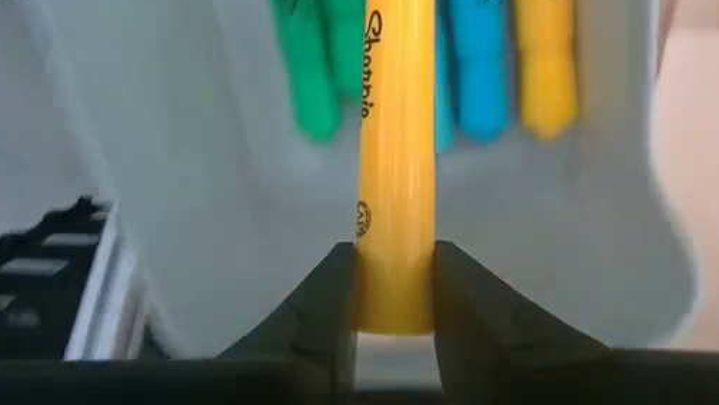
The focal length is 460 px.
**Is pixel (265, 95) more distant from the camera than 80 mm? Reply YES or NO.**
YES

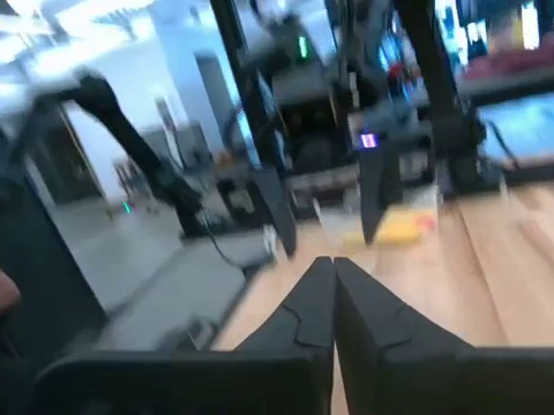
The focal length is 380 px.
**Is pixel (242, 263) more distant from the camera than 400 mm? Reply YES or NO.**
YES

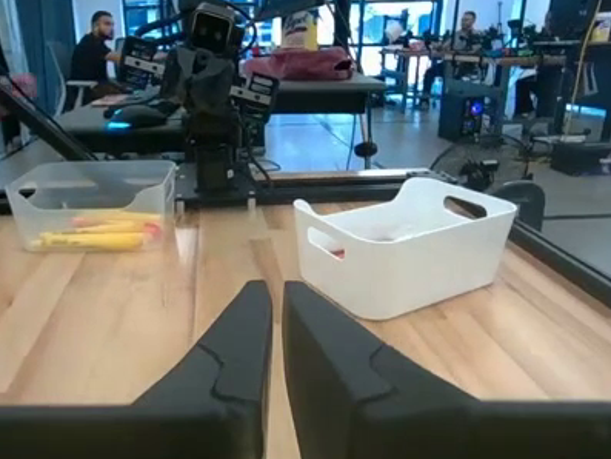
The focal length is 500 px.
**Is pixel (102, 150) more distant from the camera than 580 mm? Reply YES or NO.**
YES

